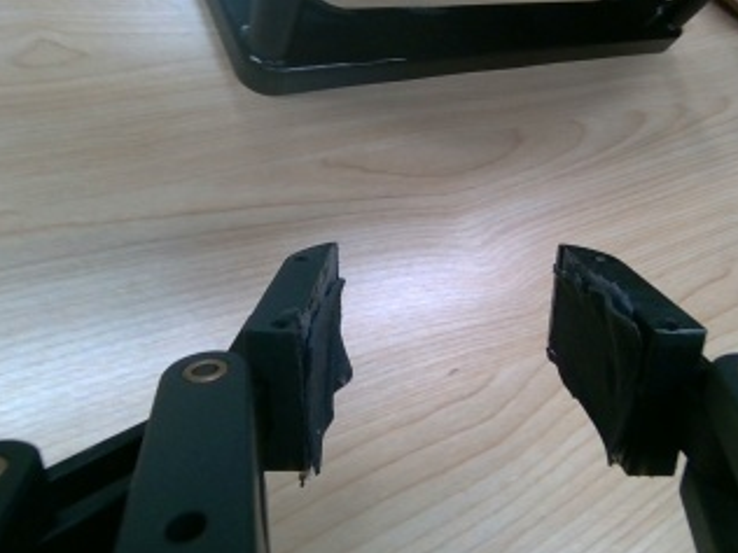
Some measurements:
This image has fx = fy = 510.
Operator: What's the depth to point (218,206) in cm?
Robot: 17.0 cm
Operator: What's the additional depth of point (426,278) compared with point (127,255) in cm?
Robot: 3.0 cm
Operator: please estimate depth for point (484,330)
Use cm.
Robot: 18.6 cm
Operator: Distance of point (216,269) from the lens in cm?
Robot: 16.3 cm
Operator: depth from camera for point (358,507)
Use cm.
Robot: 15.1 cm
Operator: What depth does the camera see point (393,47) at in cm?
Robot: 20.9 cm
